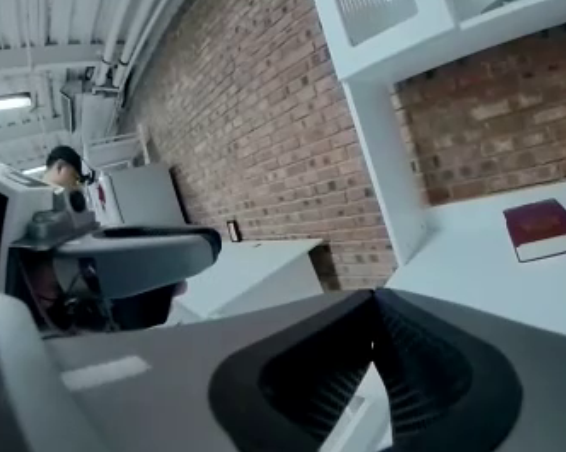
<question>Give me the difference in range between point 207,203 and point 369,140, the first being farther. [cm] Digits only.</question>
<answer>151.5</answer>
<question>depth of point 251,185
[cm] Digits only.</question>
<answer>154.3</answer>
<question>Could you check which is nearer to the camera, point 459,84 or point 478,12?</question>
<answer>point 478,12</answer>
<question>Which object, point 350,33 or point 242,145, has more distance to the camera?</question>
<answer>point 242,145</answer>
